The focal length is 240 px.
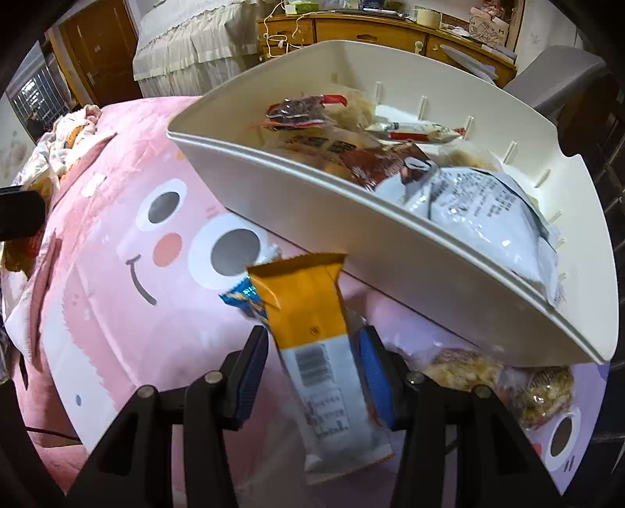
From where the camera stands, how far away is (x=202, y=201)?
204 millimetres

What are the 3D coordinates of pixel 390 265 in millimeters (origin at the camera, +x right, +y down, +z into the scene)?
(37, -2, 111)

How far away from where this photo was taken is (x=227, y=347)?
0.483 feet

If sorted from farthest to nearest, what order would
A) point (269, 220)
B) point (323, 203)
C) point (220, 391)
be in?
point (269, 220) > point (323, 203) > point (220, 391)

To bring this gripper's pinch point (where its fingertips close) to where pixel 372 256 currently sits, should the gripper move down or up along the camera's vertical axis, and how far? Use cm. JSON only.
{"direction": "up", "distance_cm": 4.3}

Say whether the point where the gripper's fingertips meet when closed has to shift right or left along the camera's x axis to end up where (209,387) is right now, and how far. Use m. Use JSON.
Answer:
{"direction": "left", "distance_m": 0.037}

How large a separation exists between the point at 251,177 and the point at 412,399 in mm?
121

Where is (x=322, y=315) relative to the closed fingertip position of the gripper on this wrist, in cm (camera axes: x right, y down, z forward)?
(0.3, -1.4, -1.5)

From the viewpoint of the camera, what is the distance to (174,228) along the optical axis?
0.637 feet

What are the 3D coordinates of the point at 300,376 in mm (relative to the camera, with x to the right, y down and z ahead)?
(-6, 51, 106)

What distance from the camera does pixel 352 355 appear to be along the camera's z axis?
0.359 feet

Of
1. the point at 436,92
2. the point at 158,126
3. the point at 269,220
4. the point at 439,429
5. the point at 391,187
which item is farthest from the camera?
the point at 158,126

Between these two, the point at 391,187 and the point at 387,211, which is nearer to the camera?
the point at 387,211

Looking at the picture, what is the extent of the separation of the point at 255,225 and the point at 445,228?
0.458 feet

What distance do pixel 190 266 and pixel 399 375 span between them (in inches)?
6.61

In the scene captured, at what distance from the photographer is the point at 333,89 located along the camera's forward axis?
0.212m

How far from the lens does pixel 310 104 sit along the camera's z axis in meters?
0.169

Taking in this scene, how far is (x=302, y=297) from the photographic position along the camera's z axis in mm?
116

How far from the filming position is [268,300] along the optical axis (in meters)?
0.117

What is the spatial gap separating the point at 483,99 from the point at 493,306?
9.57 inches

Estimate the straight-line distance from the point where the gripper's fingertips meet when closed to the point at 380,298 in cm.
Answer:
5.2

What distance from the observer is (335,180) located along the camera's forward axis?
8.3cm

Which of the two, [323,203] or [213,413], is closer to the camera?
[213,413]

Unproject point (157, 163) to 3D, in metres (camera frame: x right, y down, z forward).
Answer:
(-0.210, -0.142, 0.248)

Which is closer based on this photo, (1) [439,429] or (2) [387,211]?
(1) [439,429]

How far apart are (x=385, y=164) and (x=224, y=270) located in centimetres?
13.4

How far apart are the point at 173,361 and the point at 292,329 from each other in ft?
0.346
